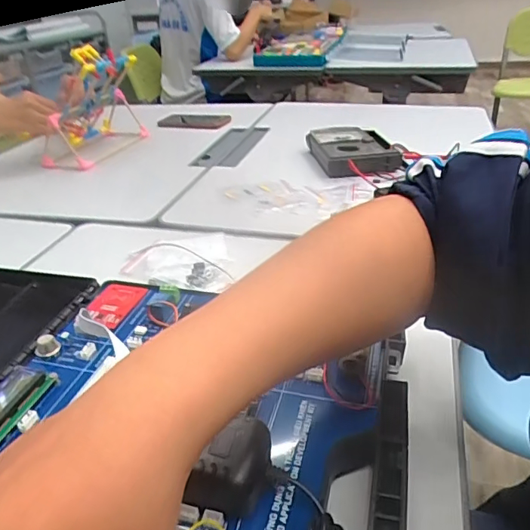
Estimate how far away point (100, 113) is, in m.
0.86
